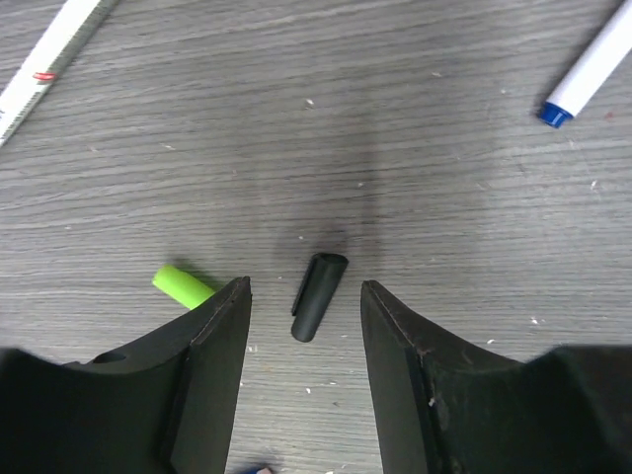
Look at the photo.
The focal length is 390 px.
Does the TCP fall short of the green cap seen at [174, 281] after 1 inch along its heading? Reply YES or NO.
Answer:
NO.
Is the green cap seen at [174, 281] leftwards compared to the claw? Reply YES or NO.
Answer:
YES.
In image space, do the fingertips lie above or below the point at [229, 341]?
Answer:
Above.
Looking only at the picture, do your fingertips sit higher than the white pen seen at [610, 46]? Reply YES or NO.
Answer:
NO.
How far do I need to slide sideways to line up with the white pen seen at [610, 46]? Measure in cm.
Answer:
9.2 centimeters to the right.
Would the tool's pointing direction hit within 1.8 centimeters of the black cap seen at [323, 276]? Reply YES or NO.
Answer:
YES.
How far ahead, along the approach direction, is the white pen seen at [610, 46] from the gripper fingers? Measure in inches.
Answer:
About 1.4 inches.
